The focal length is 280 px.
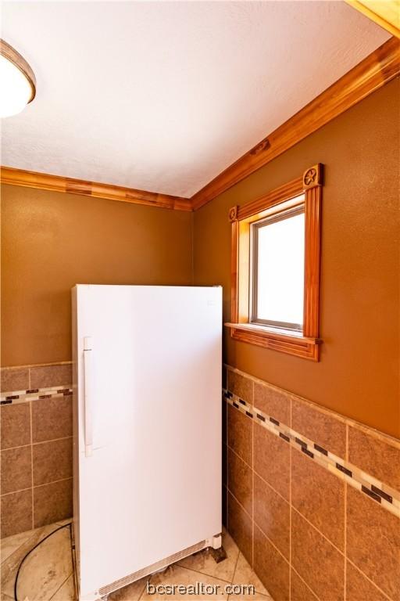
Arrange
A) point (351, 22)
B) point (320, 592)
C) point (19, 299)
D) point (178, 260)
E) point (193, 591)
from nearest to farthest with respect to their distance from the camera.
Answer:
point (351, 22) < point (320, 592) < point (193, 591) < point (19, 299) < point (178, 260)

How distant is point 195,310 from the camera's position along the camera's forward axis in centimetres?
158

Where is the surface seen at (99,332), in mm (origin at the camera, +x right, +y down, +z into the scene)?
(-478, 151, 1334)

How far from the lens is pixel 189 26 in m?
0.79

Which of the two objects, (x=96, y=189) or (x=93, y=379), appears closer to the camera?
(x=93, y=379)

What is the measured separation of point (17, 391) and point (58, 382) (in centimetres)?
23

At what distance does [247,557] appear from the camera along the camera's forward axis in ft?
5.26

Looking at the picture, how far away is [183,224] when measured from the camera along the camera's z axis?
2.27m

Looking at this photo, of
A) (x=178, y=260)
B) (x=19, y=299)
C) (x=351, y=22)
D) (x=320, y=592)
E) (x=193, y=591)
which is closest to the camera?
(x=351, y=22)

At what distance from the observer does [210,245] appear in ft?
6.69

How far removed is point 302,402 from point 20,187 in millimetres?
2050

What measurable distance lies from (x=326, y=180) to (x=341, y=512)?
1276 millimetres

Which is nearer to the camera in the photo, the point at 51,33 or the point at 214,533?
the point at 51,33

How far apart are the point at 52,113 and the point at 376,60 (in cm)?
122

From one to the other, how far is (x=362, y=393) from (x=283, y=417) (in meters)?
0.45

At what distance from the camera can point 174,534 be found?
4.99ft

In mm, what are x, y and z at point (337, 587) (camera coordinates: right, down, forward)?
(525, 1091, 1067)

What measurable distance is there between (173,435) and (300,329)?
885 millimetres

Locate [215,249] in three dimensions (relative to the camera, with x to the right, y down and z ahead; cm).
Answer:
(11, -36, 198)

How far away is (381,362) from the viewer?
928 millimetres

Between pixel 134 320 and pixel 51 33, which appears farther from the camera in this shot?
pixel 134 320

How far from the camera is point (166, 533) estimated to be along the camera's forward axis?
1.50m

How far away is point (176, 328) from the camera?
1521mm
